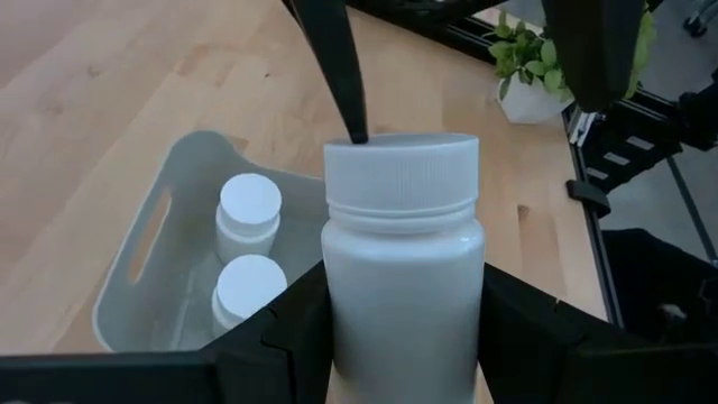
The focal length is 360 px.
(1) End effector frame, image vertical: up or down toward the white cap located at column 402, row 175?
Solution: up
(2) Up or down in my own frame, to aim at the bottle located at column 402, row 233?
Solution: up
(3) At what distance from the camera does the bottle located at column 402, row 233 appear?
Solution: 7.5 centimeters
